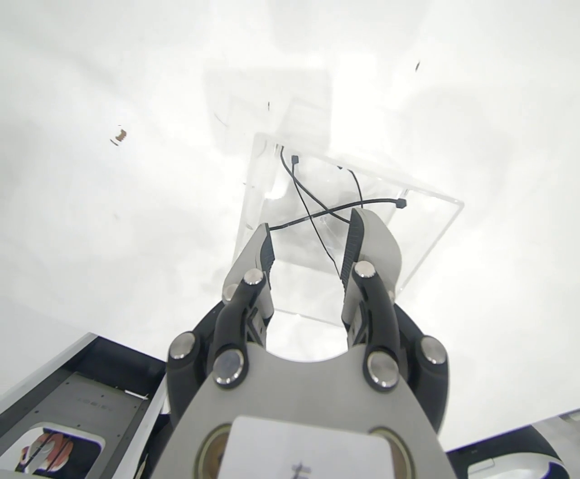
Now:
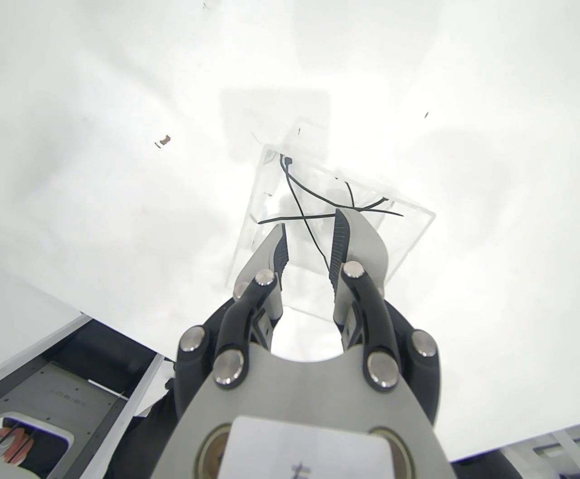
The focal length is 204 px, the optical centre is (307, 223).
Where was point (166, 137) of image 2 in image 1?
[122, 132]
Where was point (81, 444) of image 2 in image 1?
[113, 446]
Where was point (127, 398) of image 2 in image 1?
[150, 400]
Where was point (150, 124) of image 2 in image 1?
[100, 119]
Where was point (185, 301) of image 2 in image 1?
[180, 308]
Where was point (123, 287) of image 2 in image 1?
[114, 299]
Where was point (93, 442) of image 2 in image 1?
[122, 445]
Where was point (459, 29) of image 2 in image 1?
out of view
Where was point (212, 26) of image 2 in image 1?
out of view
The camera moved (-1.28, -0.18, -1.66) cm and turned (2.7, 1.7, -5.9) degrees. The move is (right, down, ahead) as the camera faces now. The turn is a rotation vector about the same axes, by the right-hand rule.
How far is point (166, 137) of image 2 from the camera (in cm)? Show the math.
Match in image 1: (122, 132)
Lens distortion: small
Without the rotation = (122, 132) rotated by (-2.7, -1.7, 5.9) degrees = (125, 122)
Parallax in x = 125 - 166 = -41 px
Pixels from centre = 125 - 307 = -182 px
Depth = (focal length * move right - pixels from centre * move ahead) / parallax = (204 * (-1.28) - (-182) * (-1.66)) / (-41) = (-261.12 - 302.12) / (-41) = -563.24 / (-41) = 13.7 cm
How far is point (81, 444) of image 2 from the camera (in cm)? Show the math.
Match in image 1: (113, 446)
Lens distortion: too large to triangulate
Depth by eye ≈ 40.3 cm
